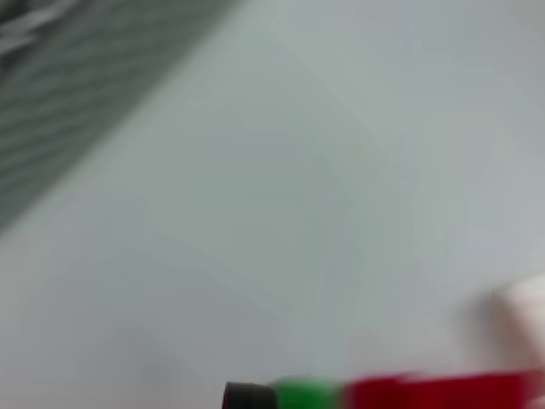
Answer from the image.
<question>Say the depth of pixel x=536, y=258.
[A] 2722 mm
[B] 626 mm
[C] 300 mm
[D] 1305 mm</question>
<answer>C</answer>
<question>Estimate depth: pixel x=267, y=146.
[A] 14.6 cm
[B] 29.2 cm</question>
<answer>B</answer>
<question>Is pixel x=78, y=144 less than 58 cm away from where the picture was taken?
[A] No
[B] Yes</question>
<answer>B</answer>
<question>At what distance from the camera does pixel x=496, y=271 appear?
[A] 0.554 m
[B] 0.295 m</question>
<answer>B</answer>
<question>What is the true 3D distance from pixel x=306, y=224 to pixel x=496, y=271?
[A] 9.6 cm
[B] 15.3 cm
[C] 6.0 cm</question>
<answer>C</answer>
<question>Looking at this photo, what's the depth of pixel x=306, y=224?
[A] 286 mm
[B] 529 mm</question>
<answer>A</answer>
